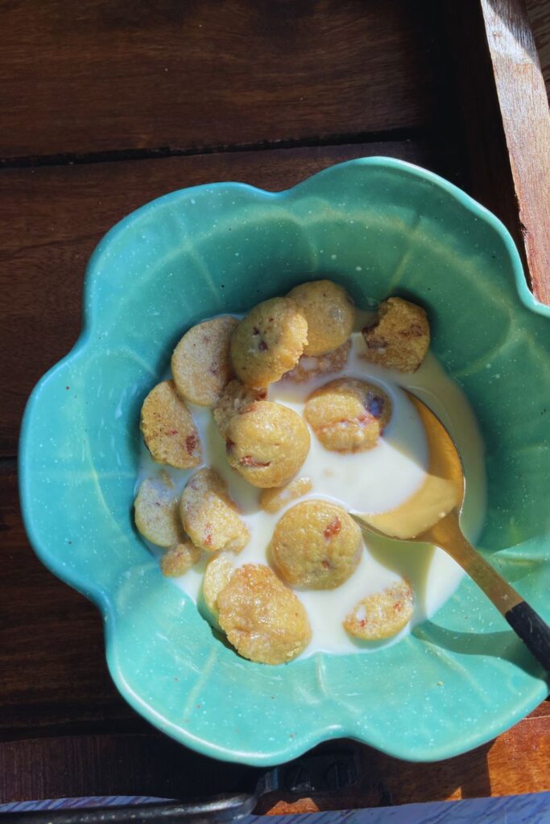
<question>I'd like to know the width of the golden brown cookie at pixel 262,616. Answer in cm. Digits only.</question>
<answer>2.9</answer>
<question>For this image, determine the depth of the golden brown cookie at pixel 262,616. Answer in cm. Digits only.</question>
<answer>31.6</answer>
